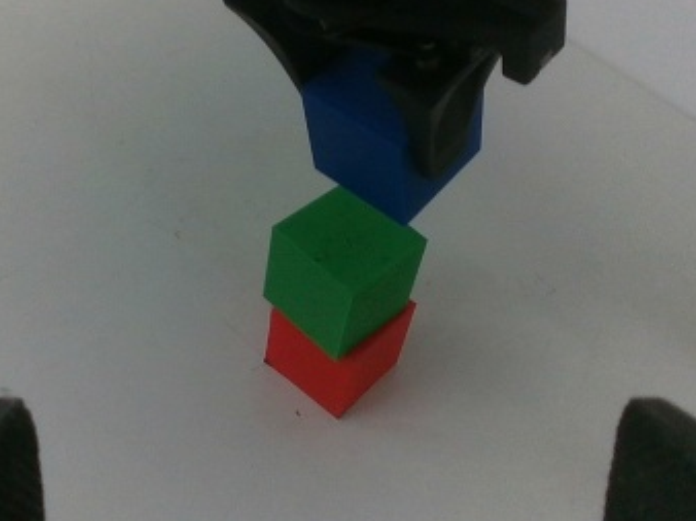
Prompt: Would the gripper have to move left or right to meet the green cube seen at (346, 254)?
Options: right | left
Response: right

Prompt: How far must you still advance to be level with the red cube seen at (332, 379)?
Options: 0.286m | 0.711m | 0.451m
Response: 0.286m

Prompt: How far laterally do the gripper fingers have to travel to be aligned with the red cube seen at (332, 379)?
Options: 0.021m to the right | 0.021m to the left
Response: 0.021m to the right

